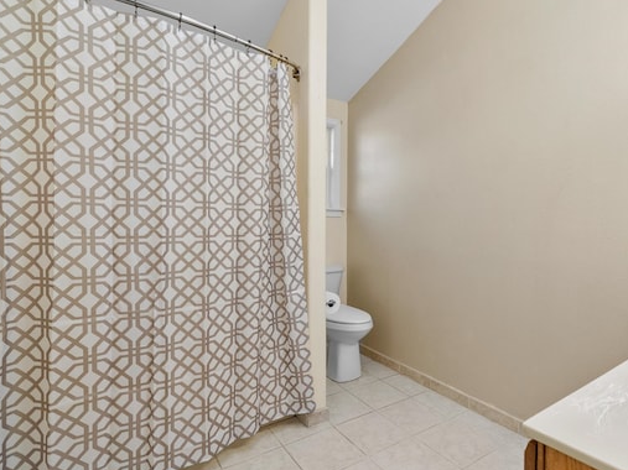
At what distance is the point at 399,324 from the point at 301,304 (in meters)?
0.97

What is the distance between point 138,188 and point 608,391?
1.54m

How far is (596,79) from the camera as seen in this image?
4.29 feet

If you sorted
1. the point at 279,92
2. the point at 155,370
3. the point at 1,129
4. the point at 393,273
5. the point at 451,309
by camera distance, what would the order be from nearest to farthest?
the point at 1,129
the point at 155,370
the point at 279,92
the point at 451,309
the point at 393,273

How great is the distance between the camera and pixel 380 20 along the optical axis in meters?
2.06

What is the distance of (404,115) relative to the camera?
7.32 ft

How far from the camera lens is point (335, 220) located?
111 inches

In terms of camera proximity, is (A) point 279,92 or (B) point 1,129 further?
(A) point 279,92

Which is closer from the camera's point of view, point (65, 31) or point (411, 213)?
point (65, 31)

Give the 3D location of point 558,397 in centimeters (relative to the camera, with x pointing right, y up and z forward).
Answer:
(115, -76, 148)

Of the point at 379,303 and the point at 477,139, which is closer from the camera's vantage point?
the point at 477,139

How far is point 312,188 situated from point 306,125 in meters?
0.34

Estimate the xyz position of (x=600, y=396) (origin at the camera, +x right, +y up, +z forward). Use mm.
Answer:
(558, -314, 607)

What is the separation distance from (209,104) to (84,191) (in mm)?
592

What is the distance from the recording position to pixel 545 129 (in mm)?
1483

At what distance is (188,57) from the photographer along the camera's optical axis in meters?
1.41

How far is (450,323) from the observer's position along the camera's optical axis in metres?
1.98

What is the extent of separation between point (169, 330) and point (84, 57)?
3.49ft

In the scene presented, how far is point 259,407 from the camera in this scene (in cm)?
165

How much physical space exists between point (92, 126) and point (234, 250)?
0.70 meters

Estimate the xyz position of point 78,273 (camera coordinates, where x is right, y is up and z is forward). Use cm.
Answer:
(-83, -14, 125)

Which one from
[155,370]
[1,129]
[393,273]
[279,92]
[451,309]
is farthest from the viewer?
[393,273]

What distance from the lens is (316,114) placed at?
1.73 meters
